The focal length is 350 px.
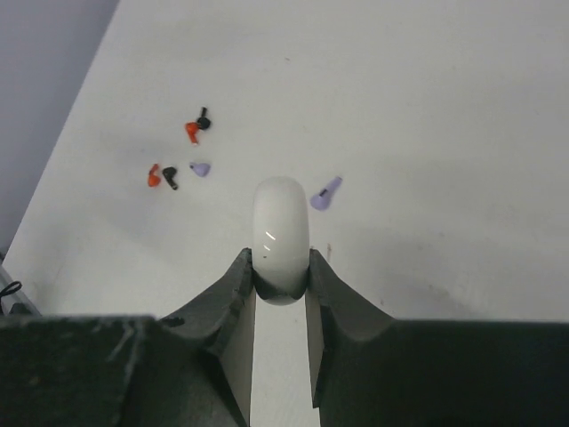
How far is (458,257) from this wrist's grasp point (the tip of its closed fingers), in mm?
140

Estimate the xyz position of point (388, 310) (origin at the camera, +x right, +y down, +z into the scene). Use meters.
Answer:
(0.072, 0.067, 0.242)

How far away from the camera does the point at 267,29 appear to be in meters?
0.397

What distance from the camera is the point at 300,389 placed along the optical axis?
261 millimetres

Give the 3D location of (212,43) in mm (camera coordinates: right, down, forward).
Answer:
(-97, -226, 450)

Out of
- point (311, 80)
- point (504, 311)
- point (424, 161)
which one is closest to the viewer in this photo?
point (504, 311)

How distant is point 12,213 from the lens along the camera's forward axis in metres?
0.686

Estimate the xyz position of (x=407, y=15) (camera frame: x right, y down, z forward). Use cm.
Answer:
(10.6, -17.5, 29.9)

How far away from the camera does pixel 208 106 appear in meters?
0.417

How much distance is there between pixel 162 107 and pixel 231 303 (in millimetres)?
449

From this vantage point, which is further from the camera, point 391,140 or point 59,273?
point 59,273

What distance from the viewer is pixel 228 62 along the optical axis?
42.0 centimetres

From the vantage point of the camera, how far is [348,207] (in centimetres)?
28.0

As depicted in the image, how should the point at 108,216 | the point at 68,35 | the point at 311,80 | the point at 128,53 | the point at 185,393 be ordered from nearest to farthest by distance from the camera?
the point at 185,393
the point at 311,80
the point at 108,216
the point at 128,53
the point at 68,35

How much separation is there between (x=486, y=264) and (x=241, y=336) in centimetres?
19.0

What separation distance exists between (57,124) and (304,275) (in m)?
0.782

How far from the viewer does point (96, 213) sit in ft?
1.609

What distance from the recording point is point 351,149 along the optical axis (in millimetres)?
294

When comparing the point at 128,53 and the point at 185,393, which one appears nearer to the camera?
the point at 185,393

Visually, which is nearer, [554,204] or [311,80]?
[554,204]

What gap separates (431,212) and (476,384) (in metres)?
0.231

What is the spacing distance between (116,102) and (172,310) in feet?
1.229

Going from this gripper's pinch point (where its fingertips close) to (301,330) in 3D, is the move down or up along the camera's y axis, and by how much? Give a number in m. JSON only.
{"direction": "down", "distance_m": 0.073}

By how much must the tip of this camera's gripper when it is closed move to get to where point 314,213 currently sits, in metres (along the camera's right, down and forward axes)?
(0.026, -0.019, 0.147)

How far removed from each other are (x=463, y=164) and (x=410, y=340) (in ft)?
0.775

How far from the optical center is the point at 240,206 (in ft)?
1.128

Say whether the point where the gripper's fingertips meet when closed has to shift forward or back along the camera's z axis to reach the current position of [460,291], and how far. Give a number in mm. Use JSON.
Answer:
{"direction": "forward", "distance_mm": 72}
